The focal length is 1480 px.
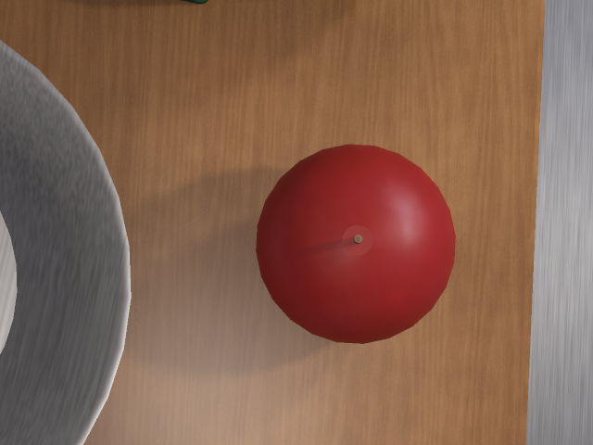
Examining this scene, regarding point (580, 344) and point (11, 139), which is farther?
point (580, 344)

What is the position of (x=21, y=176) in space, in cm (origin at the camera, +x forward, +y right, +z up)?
(52.1, -9.7, 1.6)

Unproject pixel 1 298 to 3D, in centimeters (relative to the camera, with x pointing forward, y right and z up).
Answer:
(52.5, -10.5, -2.7)

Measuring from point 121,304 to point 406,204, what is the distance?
0.11 m

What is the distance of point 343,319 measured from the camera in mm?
474

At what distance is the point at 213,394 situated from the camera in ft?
1.72

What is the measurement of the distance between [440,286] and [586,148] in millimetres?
1018

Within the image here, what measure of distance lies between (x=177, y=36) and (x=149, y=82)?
0.063 ft

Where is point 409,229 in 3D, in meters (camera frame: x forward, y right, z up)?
(0.469, 0.036, -0.002)

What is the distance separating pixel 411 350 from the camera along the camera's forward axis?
20.68 inches

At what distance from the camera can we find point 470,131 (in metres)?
0.53

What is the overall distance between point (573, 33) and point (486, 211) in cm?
98.6

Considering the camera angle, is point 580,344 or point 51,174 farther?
point 580,344

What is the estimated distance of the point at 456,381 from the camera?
0.52 m

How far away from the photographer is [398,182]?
474 millimetres

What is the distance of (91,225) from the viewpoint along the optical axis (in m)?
0.51

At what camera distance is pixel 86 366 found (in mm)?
508

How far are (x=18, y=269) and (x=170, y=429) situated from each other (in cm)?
7.8

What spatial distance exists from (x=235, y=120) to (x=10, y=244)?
91 millimetres

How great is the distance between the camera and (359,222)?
46.7 cm
